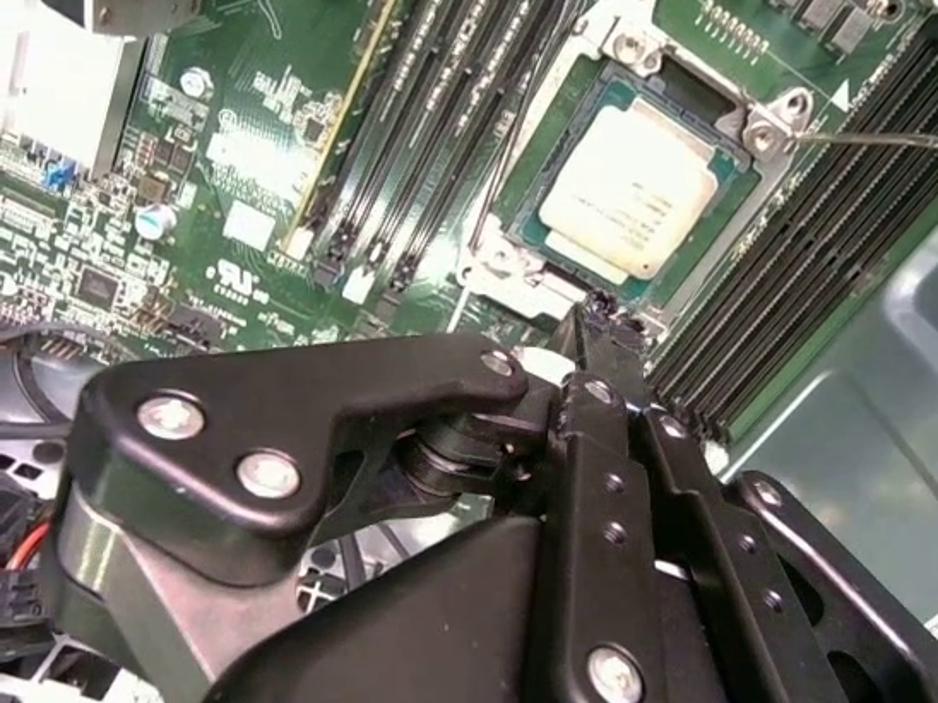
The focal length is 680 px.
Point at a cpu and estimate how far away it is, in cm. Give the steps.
Pixel: (630, 187)
Edge pixels: (592, 254), (669, 130)
Apparent size = √((669 − 592)² + (254 − 130)²) = 146 px
Real size ≈ 4.1 cm
Distance from the camera = focal length × real size ÷ apparent size = 680 × 4.1 ÷ 146 = 19.1 cm
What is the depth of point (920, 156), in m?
0.201
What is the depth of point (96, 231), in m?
0.209
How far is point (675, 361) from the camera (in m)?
0.235
